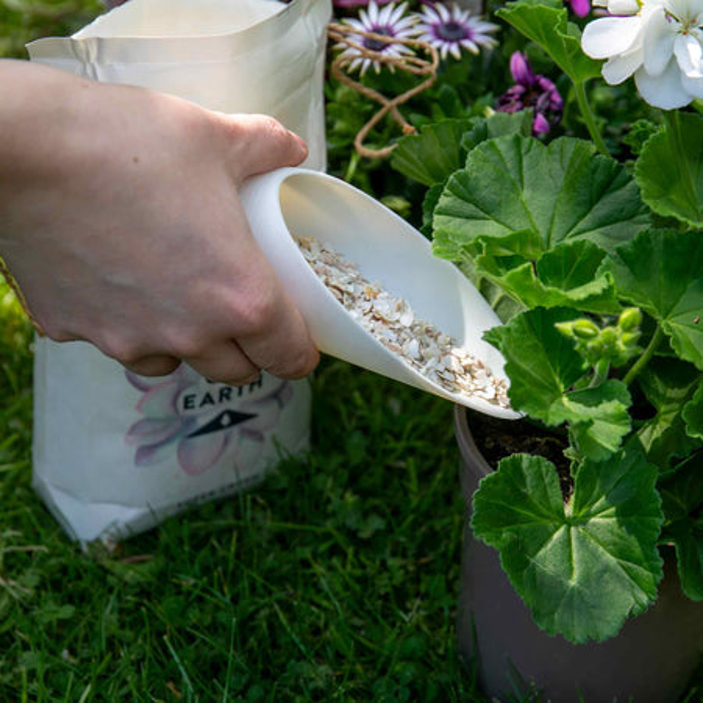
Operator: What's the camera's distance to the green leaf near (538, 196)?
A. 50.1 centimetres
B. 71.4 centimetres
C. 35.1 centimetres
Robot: B
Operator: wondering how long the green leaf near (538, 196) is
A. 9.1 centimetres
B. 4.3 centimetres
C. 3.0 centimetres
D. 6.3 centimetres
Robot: A
